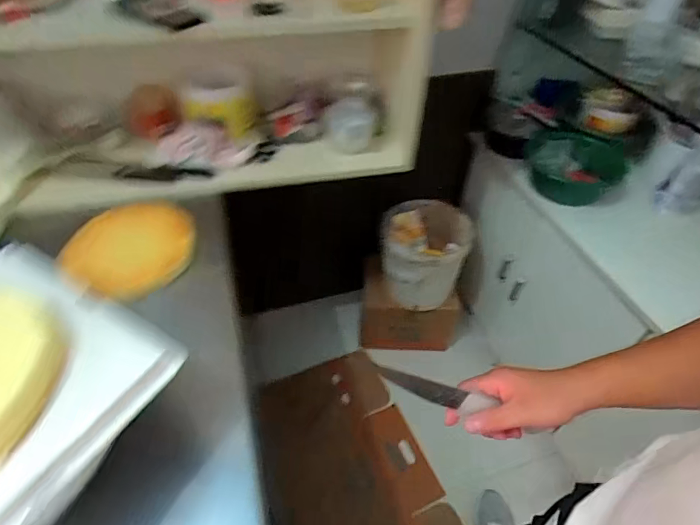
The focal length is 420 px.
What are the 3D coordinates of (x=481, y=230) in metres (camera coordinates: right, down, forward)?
(0.386, -0.093, 1.231)

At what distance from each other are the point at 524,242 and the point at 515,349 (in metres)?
0.33

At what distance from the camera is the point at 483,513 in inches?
43.78

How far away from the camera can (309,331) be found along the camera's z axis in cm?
162.7

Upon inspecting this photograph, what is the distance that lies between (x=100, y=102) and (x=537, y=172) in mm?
1054

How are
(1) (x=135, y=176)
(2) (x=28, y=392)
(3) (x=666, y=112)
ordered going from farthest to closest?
1. (3) (x=666, y=112)
2. (1) (x=135, y=176)
3. (2) (x=28, y=392)

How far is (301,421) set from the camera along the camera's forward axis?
132.4 cm

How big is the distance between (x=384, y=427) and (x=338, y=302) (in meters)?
0.49

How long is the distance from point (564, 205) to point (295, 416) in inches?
39.25

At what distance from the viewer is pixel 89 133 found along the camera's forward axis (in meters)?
0.94

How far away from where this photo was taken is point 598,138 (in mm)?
1165

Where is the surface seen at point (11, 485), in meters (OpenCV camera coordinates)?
(-0.267, 0.176, 0.331)

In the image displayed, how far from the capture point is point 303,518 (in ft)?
3.75

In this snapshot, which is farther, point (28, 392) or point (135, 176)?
point (135, 176)

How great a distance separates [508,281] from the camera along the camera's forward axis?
1223 millimetres

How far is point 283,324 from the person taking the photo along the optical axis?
1.58 m

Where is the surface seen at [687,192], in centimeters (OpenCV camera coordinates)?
(81.0, -16.9, 100.8)

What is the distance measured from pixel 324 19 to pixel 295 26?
0.05 meters

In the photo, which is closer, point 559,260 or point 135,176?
point 135,176

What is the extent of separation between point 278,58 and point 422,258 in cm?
60.6

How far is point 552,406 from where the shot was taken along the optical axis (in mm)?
391

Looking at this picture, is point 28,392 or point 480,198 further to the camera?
point 480,198

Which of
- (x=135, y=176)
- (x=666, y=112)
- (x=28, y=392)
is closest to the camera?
(x=28, y=392)
